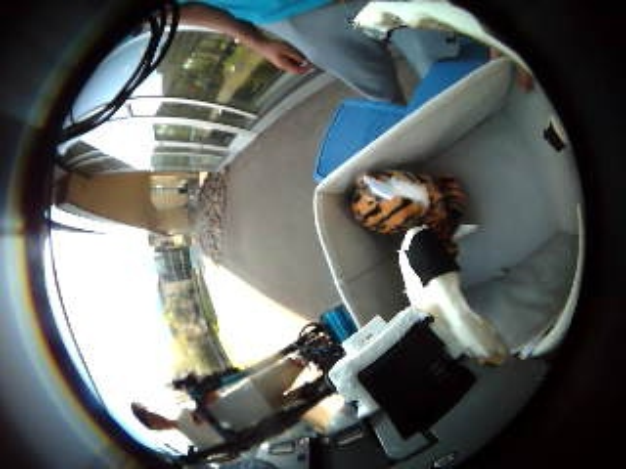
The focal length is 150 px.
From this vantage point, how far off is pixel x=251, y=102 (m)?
The camera is 1.59 m from pixel x=251, y=102.
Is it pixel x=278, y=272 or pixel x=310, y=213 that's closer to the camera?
Pixel x=310, y=213 is closest.
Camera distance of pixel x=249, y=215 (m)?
I'd say 2.59 m.
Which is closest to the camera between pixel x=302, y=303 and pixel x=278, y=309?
Pretty sure it's pixel x=302, y=303.
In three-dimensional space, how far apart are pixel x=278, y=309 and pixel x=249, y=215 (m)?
1.69 m
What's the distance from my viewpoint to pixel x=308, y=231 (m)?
Somewhere near 1.54 m.
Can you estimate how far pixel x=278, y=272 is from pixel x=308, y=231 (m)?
It's about 0.86 m.
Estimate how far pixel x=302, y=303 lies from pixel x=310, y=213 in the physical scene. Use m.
Looks like 1.10 m.
